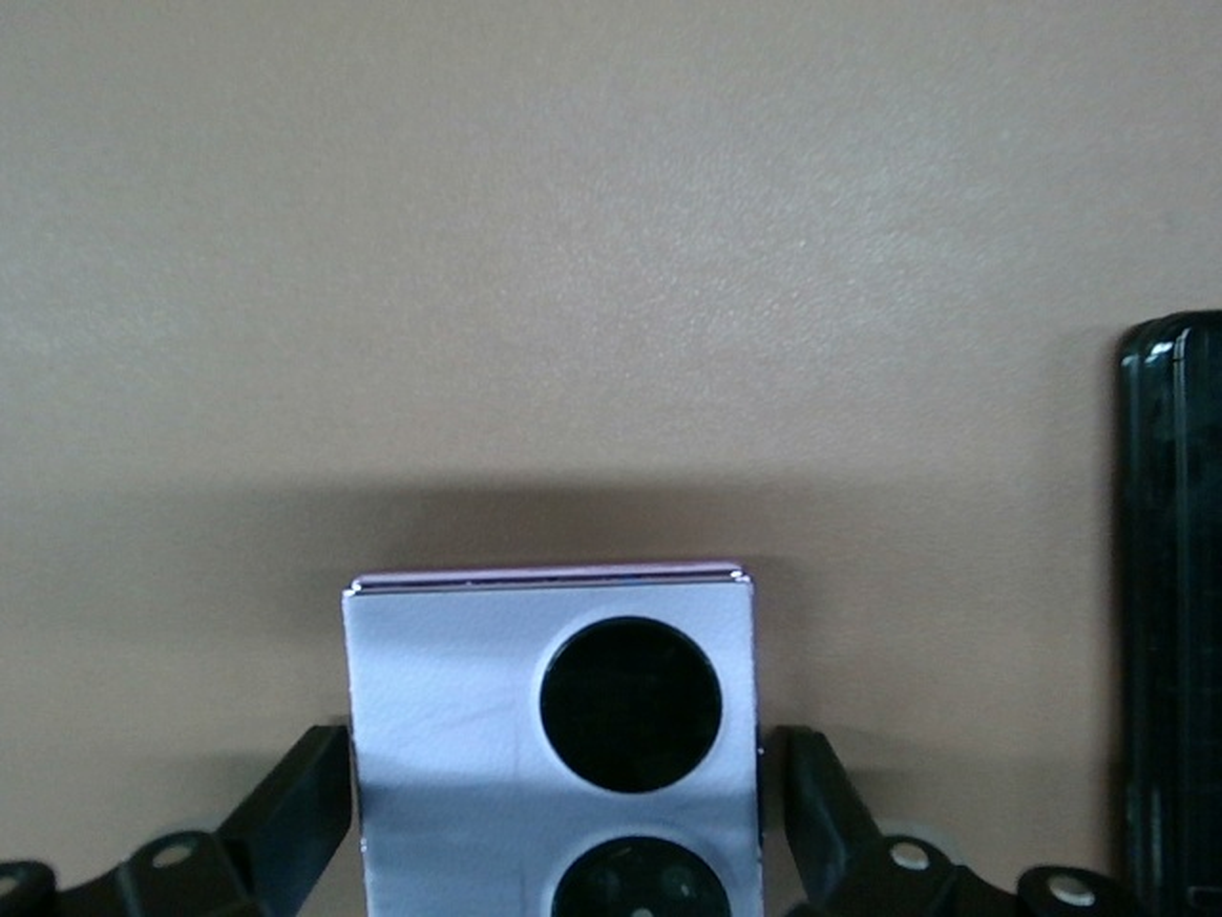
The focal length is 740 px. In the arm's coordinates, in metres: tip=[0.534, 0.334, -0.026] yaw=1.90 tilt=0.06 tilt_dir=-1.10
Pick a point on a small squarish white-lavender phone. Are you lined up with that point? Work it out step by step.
Small squarish white-lavender phone: at (554, 736)
Spot straight below the gripper: (570, 746)
Gap right in the picture ≈ 0.002 m
Gap up in the picture ≈ 0.017 m
Picture right, in the arm's axes = (cos(yaw), sin(yaw)) = (cos(1.90), sin(1.90)) = (-0.323, 0.946)
Picture up, in the arm's axes = (-sin(yaw), cos(yaw)) = (-0.946, -0.323)
Move = gap right × picture right + gap up × picture up = 0.002 × (-0.323, 0.946) + 0.017 × (-0.946, -0.323) = (-0.017, -0.004) m
New position = tip + move = (0.534, 0.334) + (-0.017, -0.004) = (0.517, 0.330) m
Distance to move = √((-0.017)² + (-0.004)²) = 0.017 m
Lined up (within 0.02 m)? 0.017 < 0.02, so yes
